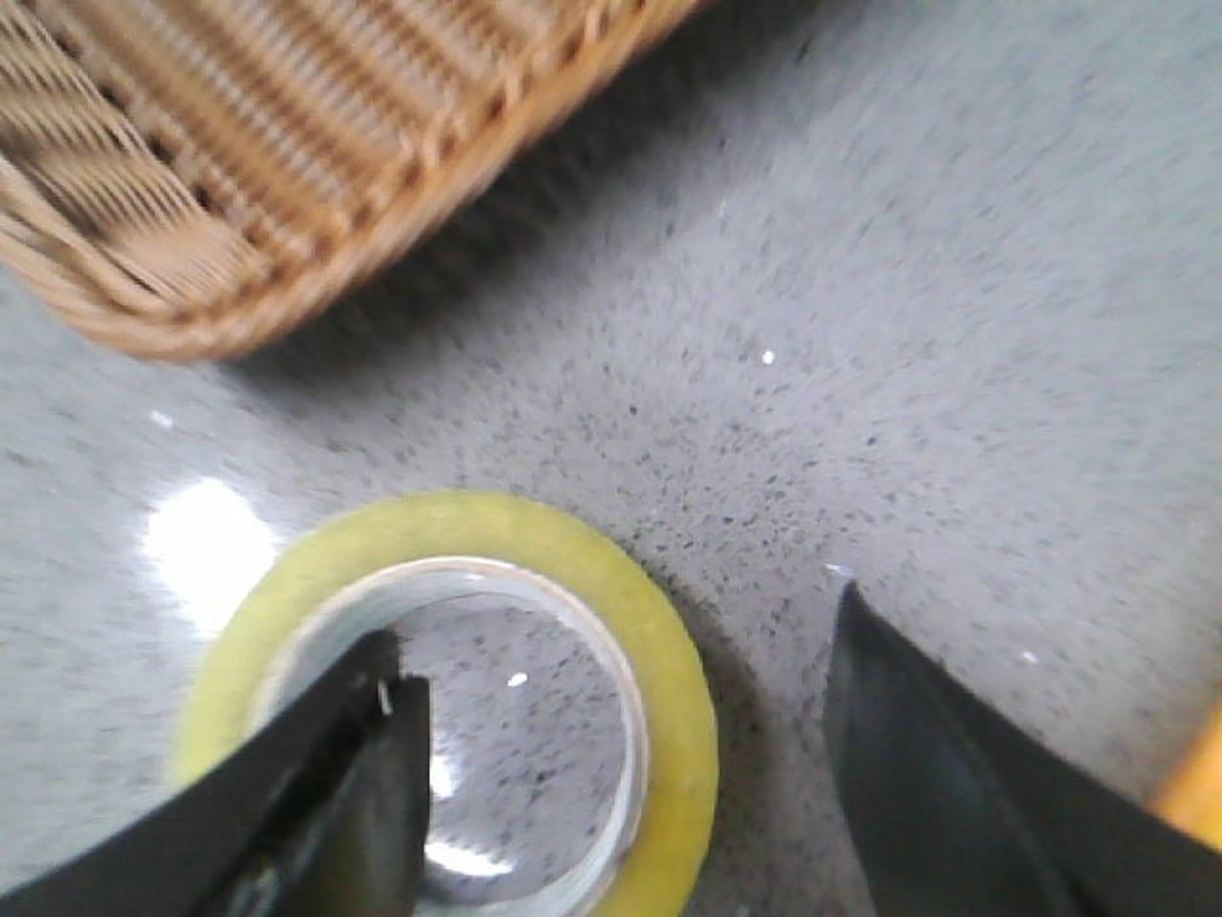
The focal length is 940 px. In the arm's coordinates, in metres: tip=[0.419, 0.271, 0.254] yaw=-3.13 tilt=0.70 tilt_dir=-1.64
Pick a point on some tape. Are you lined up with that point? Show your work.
Tape: pixel (451, 524)
Spot straight below the gripper: (594, 732)
Error right in the picture ≈ -0.032 m
Error up in the picture ≈ 0.041 m
Picture right, in the arm's axes = (cos(yaw), sin(yaw)) = (cos(-3.13), sin(-3.13)) = (-1.000, -0.012)
Picture up, in the arm's axes = (-sin(yaw), cos(yaw)) = (0.012, -1.000)
Move = error right × picture right + error up × picture up = -0.032 × (-1.000, -0.012) + 0.041 × (0.012, -1.000) = (0.032, -0.041) m
Goal = tip + move = (0.419, 0.271) + (0.032, -0.041) = (0.451, 0.230) m
Length of the move = √(0.032² + (-0.041)²) = 0.052 m
Lined up (within 0.02 m)? 0.052 ≥ 0.02, so no
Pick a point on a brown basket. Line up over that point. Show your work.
Brown basket: pixel (218, 161)
Spot straight below the gripper: (594, 732)
Error right in the picture ≈ -0.099 m
Error up in the picture ≈ 0.147 m
Picture right, in the arm's axes = (cos(yaw), sin(yaw)) = (cos(-3.13), sin(-3.13)) = (-1.000, -0.012)
Picture up, in the arm's axes = (-sin(yaw), cos(yaw)) = (0.012, -1.000)
Move = error right × picture right + error up × picture up = -0.099 × (-1.000, -0.012) + 0.147 × (0.012, -1.000) = (0.101, -0.146) m
Goal = tip + move = (0.419, 0.271) + (0.101, -0.146) = (0.520, 0.125) m
Length of the move = √(0.101² + (-0.146)²) = 0.178 m
Lined up before the move (within 0.02 m)? 0.178 ≥ 0.02, so no
